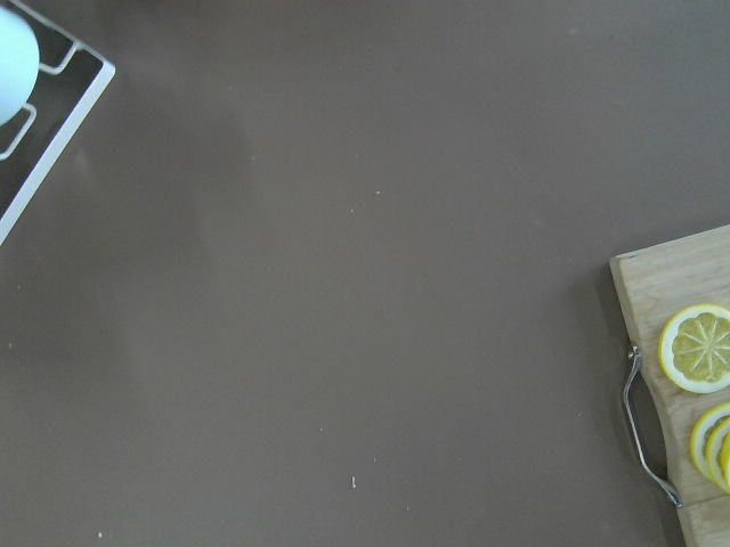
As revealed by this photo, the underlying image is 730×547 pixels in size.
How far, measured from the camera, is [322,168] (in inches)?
14.42

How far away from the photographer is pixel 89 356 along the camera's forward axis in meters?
0.369

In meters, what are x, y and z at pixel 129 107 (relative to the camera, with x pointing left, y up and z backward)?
(0.163, 0.117, -0.367)

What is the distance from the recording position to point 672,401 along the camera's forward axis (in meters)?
0.347

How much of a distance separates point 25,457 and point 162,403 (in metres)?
0.105

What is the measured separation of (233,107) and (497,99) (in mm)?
182

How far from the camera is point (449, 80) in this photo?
1.197 ft

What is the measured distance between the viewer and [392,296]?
367mm

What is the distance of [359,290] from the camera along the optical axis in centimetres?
36.7

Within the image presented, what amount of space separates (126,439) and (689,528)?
38.9 cm

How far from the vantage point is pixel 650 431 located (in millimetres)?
364

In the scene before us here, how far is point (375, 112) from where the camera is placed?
1.199ft

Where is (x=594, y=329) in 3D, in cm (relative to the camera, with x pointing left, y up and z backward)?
(-15.8, -3.7, -36.5)

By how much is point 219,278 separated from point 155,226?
0.188 feet

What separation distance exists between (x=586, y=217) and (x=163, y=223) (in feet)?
0.958

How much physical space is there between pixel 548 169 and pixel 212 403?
283 millimetres

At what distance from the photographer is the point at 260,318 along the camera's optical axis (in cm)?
36.7

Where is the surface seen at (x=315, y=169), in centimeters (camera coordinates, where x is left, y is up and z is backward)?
(3.5, 7.4, -36.6)
